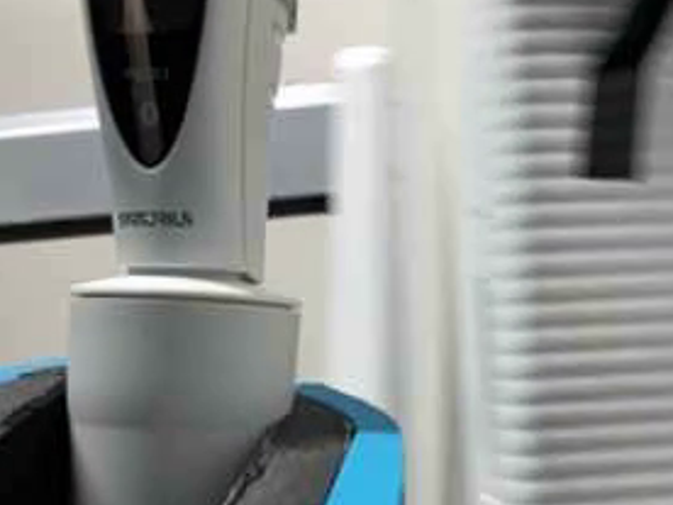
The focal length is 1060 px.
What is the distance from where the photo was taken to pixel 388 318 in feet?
1.243

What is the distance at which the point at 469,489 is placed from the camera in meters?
0.357

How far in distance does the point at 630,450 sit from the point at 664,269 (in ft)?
0.176

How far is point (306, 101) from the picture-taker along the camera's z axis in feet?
1.378

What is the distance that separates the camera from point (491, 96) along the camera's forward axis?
30.8 cm

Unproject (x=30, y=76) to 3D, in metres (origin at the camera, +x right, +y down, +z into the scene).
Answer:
(-0.317, -0.184, 1.214)

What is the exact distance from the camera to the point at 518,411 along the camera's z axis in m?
0.302

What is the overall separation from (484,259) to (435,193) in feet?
0.299

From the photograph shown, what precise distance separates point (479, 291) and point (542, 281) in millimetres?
33

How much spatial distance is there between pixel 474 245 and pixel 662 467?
91mm

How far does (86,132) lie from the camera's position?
44.0 cm

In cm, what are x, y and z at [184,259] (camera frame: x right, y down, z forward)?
(-1.7, 0.1, 12.5)

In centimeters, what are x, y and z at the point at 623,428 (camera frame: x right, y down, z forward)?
(8.2, 5.1, 29.7)

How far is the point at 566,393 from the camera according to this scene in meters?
0.300

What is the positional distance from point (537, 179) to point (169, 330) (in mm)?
203

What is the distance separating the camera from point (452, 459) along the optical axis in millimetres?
386

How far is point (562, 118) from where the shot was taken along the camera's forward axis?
302mm
